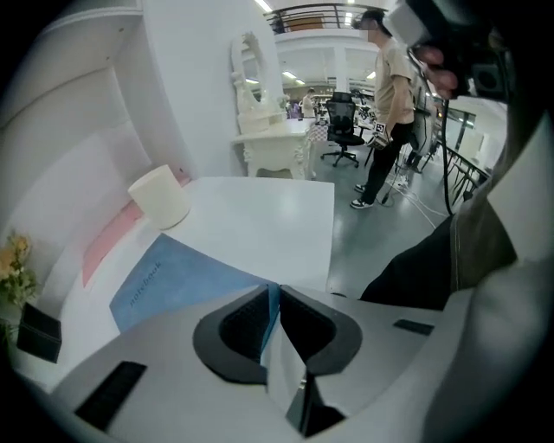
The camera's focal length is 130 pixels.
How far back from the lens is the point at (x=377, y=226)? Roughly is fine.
1006 millimeters
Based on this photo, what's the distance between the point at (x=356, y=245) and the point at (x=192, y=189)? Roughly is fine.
1064 millimeters
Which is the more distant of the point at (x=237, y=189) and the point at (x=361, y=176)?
the point at (x=361, y=176)
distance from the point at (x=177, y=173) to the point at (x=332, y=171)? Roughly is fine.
1874 millimeters
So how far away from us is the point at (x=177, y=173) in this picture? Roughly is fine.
351 millimeters
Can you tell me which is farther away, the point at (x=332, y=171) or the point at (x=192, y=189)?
the point at (x=332, y=171)
